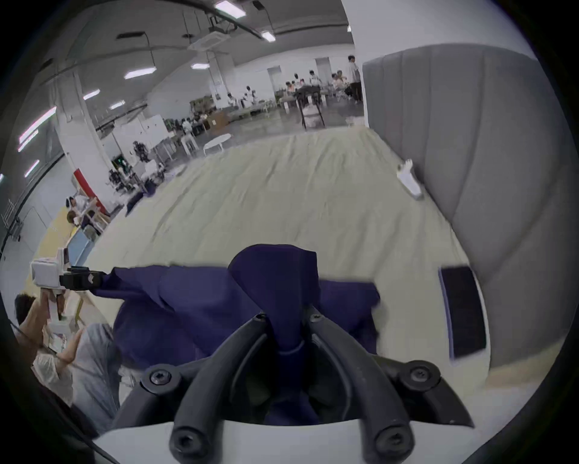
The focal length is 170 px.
From the viewpoint of this photo, the spot at pixel (434, 283) is 215 mm away.
Checking the spot at pixel (313, 213) against the spot at pixel (299, 163), the one with less depth is the spot at pixel (313, 213).
The offset in depth of the spot at pixel (306, 125) relative to the spot at pixel (214, 220) is 2197 mm.
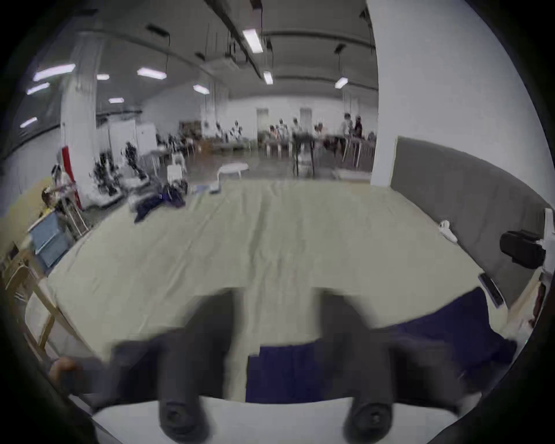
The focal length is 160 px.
From the viewpoint of this photo, the spot at pixel (279, 168) is 3672 mm away.
Checking the spot at pixel (332, 182) against the spot at pixel (351, 174), the one with less depth is the spot at pixel (332, 182).
The offset in depth of the spot at pixel (237, 100) relative to the spot at pixel (294, 297) is 5970 mm.
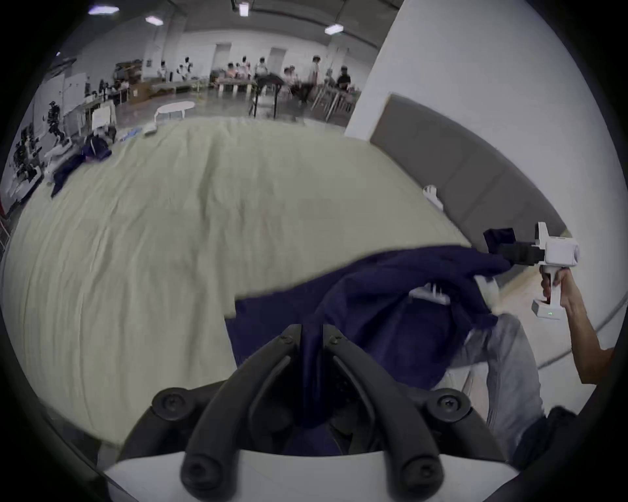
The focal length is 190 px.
From the viewpoint of this photo, the spot at pixel (409, 200) is 611 mm away.
Checking the spot at pixel (244, 131) against the spot at pixel (362, 213), the one with less depth is the spot at pixel (362, 213).
The offset in depth of the spot at pixel (280, 183) relative to the spot at pixel (270, 222) is 89 mm.
